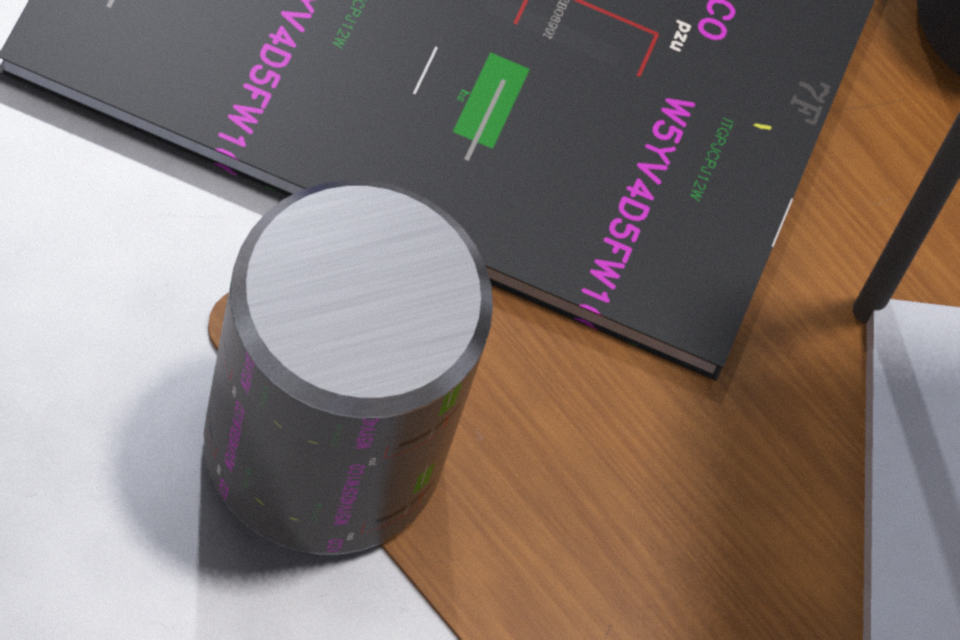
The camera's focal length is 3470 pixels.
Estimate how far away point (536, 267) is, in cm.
109.3
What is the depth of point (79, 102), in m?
1.11
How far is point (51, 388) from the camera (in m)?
1.06
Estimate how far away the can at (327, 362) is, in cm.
99.7
